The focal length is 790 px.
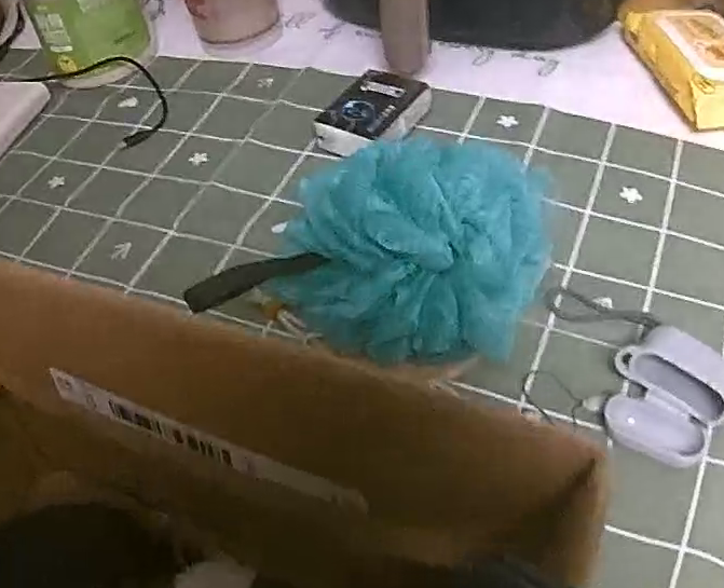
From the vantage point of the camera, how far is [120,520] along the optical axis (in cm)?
33.1

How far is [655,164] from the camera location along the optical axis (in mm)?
511

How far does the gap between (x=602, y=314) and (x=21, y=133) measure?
1.540 ft

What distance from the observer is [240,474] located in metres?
0.269

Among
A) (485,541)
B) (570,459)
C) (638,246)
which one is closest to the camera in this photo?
(570,459)

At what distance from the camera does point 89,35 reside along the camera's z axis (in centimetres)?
61.7

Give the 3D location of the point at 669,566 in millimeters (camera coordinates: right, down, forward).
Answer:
(142, 117, 330)

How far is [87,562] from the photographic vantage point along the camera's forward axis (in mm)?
318

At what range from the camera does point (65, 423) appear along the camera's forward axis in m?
0.312

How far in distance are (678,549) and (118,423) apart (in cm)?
24.9

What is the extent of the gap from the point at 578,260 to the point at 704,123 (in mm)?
157

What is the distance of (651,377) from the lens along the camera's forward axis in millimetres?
380

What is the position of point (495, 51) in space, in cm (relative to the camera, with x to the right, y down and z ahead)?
(10.9, -19.0, 61.5)

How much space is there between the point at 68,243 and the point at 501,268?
0.304m

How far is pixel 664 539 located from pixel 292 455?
0.195 m

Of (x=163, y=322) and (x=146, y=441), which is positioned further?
(x=146, y=441)

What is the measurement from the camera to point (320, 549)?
0.282 metres

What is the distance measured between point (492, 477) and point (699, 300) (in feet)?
0.893

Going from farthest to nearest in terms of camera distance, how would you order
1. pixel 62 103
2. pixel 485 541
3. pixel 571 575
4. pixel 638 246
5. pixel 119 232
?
pixel 62 103
pixel 119 232
pixel 638 246
pixel 485 541
pixel 571 575

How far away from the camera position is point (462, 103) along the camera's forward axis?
572 mm

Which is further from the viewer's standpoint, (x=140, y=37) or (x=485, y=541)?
(x=140, y=37)

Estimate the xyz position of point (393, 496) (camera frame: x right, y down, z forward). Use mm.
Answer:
(10, 60, 237)

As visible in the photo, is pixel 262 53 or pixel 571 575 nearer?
pixel 571 575
